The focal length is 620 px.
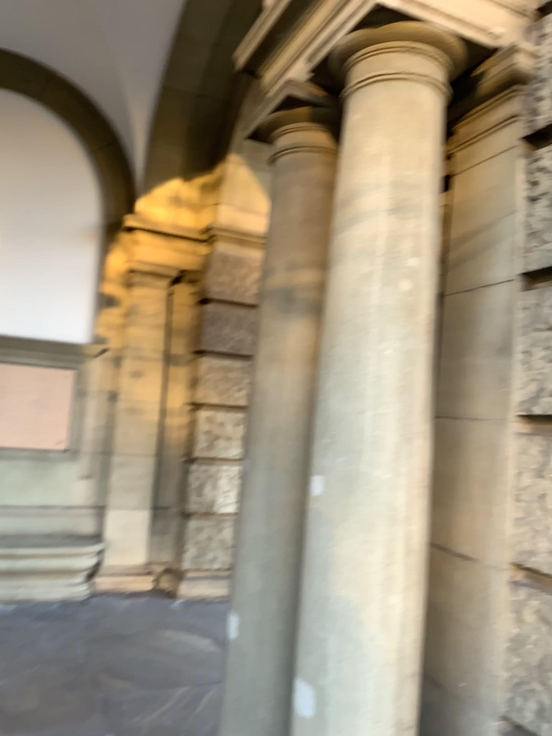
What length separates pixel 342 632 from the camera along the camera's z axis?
1.94m

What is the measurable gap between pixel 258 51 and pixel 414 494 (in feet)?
7.51

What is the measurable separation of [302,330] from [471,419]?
2.56 feet

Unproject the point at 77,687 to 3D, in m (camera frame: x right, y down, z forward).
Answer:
(-1.16, 1.93, 3.65)

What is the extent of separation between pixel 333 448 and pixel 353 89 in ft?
4.17

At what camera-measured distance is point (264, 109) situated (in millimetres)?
2910

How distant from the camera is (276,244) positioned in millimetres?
2760

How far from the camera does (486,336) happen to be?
2.33 m

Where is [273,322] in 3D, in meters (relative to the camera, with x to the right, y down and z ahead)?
(-0.01, -0.17, 2.71)

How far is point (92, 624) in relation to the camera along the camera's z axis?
4750mm

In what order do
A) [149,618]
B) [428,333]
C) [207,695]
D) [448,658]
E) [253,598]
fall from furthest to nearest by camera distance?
1. [149,618]
2. [207,695]
3. [253,598]
4. [448,658]
5. [428,333]

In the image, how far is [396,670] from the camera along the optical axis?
1920mm

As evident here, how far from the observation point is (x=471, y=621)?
2.23 meters

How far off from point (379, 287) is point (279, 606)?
4.53 feet

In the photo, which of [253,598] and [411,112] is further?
[253,598]

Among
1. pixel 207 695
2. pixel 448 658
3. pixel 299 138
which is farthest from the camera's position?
pixel 207 695

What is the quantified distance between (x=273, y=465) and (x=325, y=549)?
623mm

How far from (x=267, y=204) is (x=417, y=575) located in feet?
5.63

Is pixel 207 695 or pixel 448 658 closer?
pixel 448 658

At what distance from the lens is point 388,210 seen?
6.76ft

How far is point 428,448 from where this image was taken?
6.78ft

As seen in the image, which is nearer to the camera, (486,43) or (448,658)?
(486,43)

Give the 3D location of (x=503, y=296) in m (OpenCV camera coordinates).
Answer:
(0.84, -0.23, 2.26)
